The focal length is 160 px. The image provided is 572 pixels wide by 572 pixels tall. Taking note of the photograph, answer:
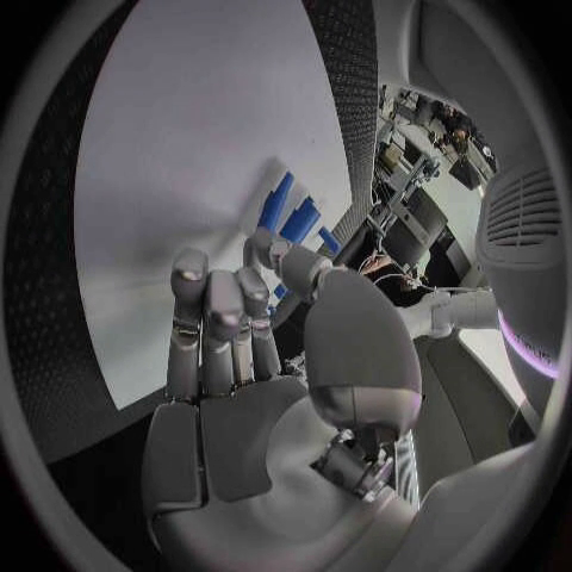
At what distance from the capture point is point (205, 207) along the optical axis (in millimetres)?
94

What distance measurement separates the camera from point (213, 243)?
122 mm

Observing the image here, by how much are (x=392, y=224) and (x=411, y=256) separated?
0.800ft

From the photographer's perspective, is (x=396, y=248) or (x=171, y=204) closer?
(x=171, y=204)

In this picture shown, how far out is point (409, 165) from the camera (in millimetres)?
1002

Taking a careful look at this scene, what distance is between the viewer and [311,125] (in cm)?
10.4

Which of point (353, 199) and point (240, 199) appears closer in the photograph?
point (240, 199)

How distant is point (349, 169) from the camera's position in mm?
218

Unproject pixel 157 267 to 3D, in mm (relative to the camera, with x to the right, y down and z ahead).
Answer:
(-88, -10, 92)

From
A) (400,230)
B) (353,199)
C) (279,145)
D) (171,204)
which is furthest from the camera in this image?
(400,230)

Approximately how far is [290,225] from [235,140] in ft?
0.27

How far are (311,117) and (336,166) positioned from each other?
0.09 m

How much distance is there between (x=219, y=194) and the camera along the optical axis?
9.6 cm

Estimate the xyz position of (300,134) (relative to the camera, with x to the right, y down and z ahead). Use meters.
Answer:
(0.015, -0.095, 0.104)

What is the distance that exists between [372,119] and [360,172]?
101 mm

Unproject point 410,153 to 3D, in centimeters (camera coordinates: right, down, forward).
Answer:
(107.4, -88.6, 90.6)

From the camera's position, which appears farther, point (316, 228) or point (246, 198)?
point (316, 228)

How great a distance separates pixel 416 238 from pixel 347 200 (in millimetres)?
1061

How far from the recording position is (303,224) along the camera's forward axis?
5.77 inches

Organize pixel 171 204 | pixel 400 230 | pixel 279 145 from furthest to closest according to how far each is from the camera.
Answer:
1. pixel 400 230
2. pixel 279 145
3. pixel 171 204

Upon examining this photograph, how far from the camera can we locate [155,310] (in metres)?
0.11

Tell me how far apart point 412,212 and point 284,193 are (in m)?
1.30

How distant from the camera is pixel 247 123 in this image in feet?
0.24
